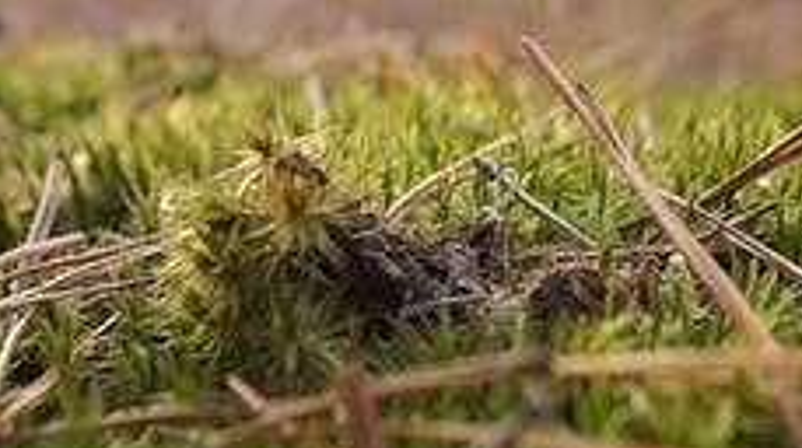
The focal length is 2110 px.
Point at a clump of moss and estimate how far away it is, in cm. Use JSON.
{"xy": [306, 267], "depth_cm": 24.3}
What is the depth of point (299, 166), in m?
0.245
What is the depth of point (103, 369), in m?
0.251
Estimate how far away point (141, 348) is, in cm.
24.7
